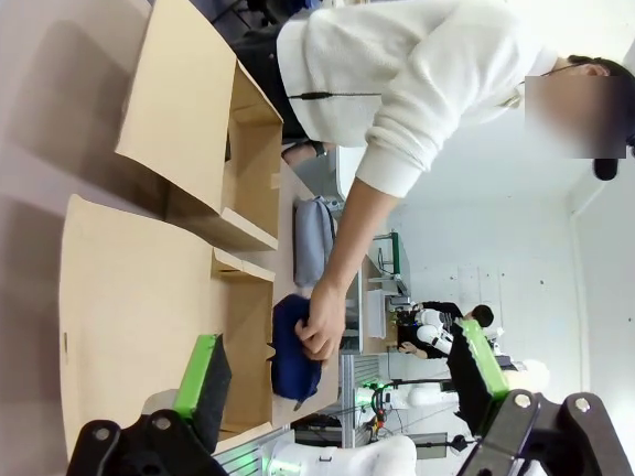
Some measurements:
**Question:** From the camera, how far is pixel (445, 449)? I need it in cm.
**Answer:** 207.6 centimeters

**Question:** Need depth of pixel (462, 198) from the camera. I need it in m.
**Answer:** 3.937 meters

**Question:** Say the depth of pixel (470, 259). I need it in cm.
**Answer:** 374.3 centimeters

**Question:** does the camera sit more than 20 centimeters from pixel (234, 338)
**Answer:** yes

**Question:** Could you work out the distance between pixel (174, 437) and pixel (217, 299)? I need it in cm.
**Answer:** 51.7 centimeters

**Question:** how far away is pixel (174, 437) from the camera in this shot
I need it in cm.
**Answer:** 8.9 centimeters

